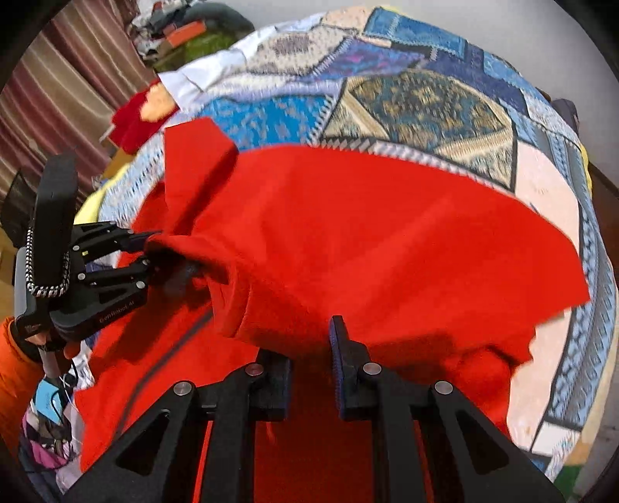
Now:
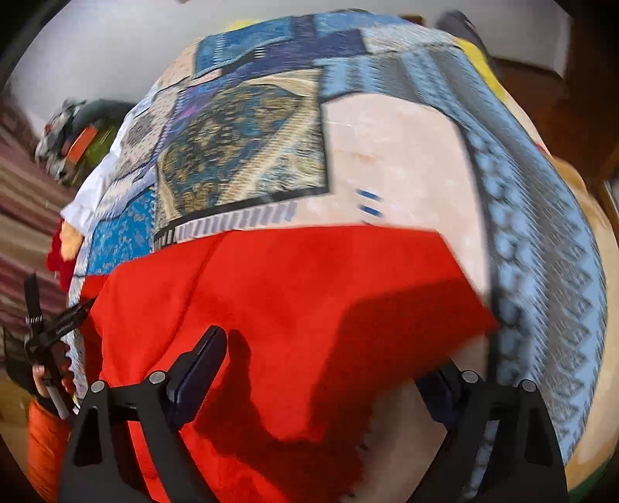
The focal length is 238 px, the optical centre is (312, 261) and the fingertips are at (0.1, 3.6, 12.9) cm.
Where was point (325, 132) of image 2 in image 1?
[517, 158]
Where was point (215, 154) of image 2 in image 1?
[437, 116]
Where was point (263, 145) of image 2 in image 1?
[475, 136]
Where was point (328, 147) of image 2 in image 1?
[516, 168]
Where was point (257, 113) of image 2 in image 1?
[472, 112]
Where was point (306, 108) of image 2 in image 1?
[505, 134]
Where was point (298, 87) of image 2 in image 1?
[500, 116]
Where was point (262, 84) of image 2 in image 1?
[471, 93]
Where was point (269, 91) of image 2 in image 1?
[479, 102]
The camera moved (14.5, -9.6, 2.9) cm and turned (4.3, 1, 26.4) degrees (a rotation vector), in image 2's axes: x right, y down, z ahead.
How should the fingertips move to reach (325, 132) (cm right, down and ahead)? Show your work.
Same point in image 1: (517, 158)
Lens distortion: too large to triangulate
Depth by eye: about 16.0 cm
Right of the camera: about 1.0 cm
Down from the camera: about -9.7 cm
From the fingertips = (right, down, depth) - fingertips = (1.0, -9.7, 16.0) - (0.1, 3.6, 12.9) = (0.9, -13.3, 3.1) cm
Would closing now pinch that exact spot? no
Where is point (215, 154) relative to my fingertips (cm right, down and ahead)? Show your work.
Same point in image 1: (437, 116)
Lens distortion: too large to triangulate
Depth by eye: about 19.6 cm
Right of the camera: about -9.2 cm
Down from the camera: about -10.1 cm
From the fingertips = (right, down, depth) - fingertips = (-9.2, -10.1, 19.6) - (0.1, 3.6, 12.9) = (-9.3, -13.7, 6.7) cm
Would closing now pinch that exact spot? no
